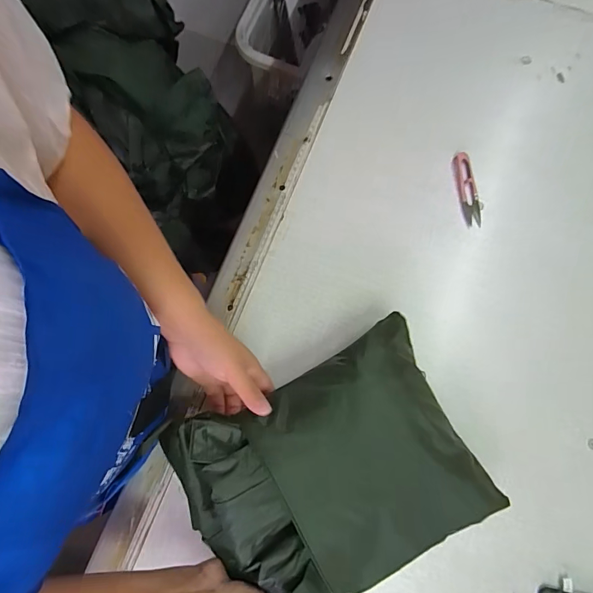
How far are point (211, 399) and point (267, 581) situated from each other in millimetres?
189

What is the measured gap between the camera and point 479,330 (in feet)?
1.75

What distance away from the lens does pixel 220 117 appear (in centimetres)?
101.3

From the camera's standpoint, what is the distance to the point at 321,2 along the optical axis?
1.40 meters

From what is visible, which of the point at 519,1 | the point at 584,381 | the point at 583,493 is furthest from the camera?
the point at 519,1

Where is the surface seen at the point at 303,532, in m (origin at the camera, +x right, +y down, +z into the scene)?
(0.006, 0.224, 0.355)

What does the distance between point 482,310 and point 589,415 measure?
0.18 m

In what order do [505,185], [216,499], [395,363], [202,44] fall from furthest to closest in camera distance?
[202,44] > [505,185] > [395,363] > [216,499]

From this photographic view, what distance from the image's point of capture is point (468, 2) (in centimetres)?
67.5

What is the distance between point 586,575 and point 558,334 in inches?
11.05

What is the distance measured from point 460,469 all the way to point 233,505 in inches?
9.47

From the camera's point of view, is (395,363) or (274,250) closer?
(395,363)

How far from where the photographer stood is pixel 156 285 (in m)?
0.34

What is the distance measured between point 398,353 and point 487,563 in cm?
26.6

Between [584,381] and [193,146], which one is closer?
[584,381]

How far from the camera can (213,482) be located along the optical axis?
35.3 centimetres

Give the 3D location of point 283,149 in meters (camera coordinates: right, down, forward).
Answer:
(-0.020, -0.200, 0.574)

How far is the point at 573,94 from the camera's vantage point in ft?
2.12

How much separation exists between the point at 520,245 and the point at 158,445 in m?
0.53

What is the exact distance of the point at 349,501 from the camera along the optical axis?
0.37 metres

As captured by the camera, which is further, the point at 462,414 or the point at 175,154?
the point at 175,154

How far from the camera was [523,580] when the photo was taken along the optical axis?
438 mm

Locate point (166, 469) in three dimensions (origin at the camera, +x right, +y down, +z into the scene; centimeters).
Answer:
(-15.6, 20.8, 44.6)
